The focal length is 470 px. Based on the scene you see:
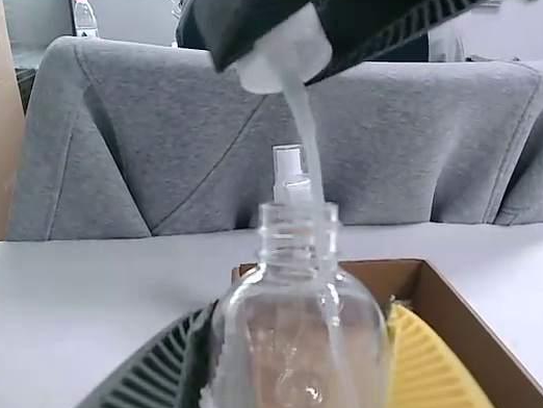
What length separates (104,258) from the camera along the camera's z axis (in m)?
0.453

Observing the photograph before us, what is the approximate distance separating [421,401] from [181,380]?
0.047 m

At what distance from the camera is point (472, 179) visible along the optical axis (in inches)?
20.85

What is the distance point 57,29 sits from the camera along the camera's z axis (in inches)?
70.20

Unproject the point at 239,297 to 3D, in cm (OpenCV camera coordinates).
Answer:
(-0.7, 2.2, 10.8)

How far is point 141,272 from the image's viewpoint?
0.434 m

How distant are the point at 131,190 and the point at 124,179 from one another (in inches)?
0.57

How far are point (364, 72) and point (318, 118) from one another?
0.062 meters

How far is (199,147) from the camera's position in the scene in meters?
0.476

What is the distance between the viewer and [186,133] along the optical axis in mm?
468

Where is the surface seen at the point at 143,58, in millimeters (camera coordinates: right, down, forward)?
(-117, -132, 436)

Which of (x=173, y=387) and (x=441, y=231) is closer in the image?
(x=173, y=387)

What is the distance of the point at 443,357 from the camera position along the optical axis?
99 mm

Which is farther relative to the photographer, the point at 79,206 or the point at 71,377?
the point at 79,206

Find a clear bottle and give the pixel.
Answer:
[298,356]

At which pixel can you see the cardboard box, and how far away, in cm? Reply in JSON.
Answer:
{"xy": [469, 334], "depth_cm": 31.6}

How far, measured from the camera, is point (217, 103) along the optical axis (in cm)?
45.9

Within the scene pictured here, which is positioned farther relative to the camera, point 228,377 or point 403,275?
point 403,275

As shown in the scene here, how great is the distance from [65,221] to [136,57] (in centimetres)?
18.0
